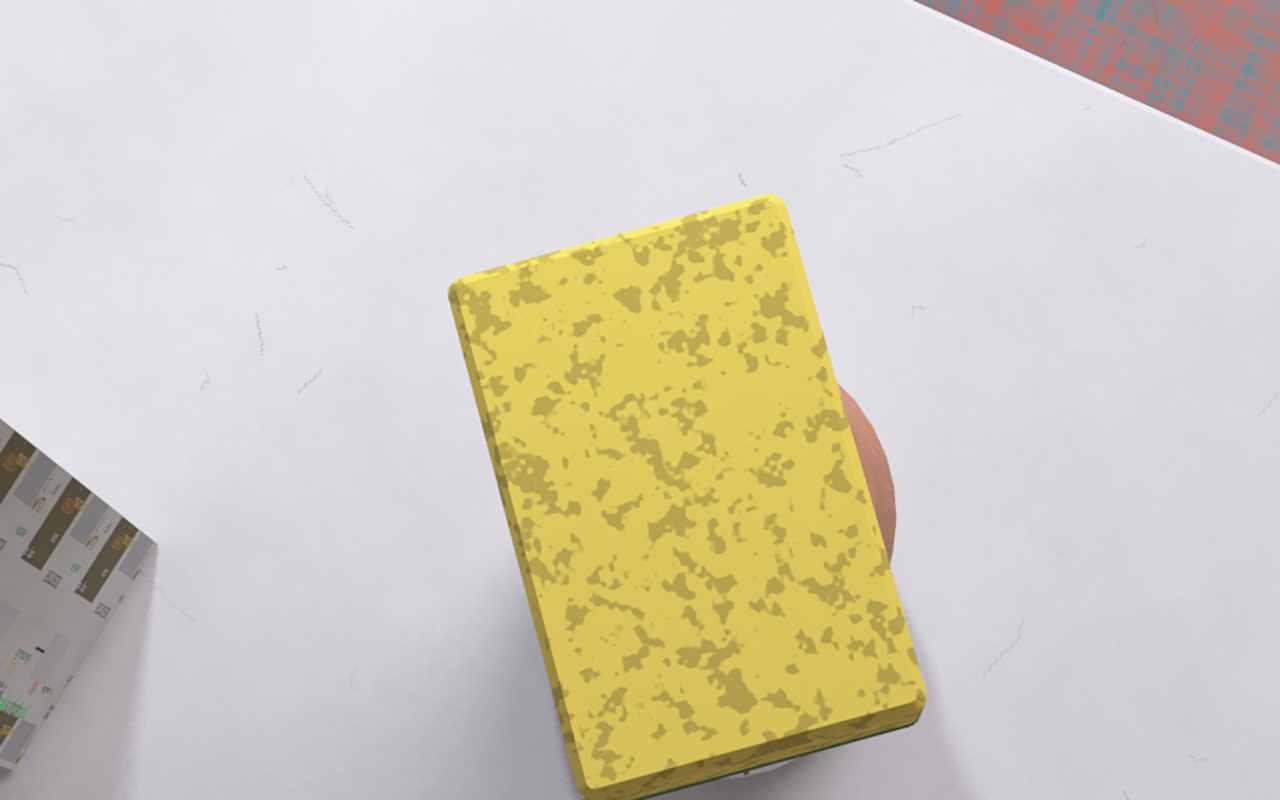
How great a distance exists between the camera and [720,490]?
0.60 metres

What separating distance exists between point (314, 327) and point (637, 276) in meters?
0.20

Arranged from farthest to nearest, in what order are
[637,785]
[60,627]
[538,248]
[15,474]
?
[538,248], [60,627], [15,474], [637,785]

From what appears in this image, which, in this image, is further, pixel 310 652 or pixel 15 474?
pixel 310 652

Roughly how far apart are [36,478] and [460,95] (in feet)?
0.61

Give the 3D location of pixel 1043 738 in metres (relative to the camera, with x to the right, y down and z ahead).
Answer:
(0.098, 0.082, 0.763)

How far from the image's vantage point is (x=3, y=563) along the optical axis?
67.6cm

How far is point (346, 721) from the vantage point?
30.37 inches

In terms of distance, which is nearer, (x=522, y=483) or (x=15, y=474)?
(x=522, y=483)

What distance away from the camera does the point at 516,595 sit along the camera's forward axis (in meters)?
0.78

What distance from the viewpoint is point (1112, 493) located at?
30.48 inches

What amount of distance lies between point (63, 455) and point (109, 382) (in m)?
0.02

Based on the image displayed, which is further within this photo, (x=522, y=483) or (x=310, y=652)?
(x=310, y=652)

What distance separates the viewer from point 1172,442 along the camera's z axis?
77.6 cm

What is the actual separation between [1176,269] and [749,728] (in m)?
0.24

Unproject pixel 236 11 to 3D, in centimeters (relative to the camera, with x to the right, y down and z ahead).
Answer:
(-10.4, -10.0, 80.9)

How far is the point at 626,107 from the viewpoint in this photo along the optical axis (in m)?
0.80

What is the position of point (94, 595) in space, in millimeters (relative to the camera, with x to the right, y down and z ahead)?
(-130, 47, 754)

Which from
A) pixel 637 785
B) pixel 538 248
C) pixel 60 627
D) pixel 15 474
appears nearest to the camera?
pixel 637 785

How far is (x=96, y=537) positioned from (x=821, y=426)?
206 millimetres

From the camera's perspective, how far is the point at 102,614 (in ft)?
2.52

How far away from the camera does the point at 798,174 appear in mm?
794

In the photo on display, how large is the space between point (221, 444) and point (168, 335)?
0.03 m
